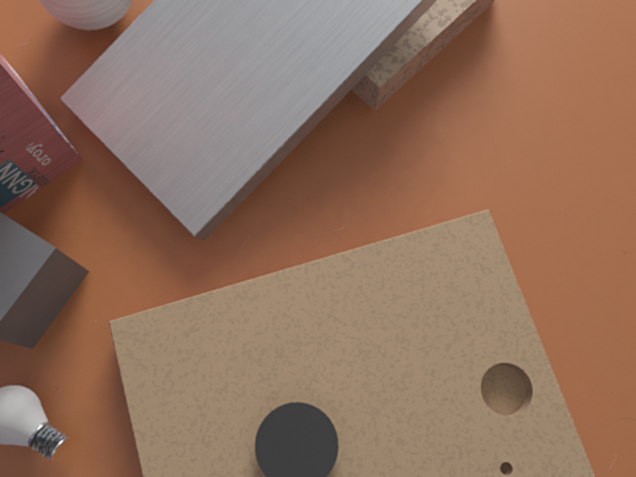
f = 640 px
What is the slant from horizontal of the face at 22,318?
90 degrees
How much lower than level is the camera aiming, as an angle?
74 degrees
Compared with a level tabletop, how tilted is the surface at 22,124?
90 degrees
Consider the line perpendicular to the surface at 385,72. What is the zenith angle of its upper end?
0 degrees
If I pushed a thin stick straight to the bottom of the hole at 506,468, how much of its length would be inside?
0.6 centimeters
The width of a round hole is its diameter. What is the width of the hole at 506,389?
2.6 centimeters
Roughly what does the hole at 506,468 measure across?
0.6 centimeters
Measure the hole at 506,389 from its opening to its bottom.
1.1 centimeters
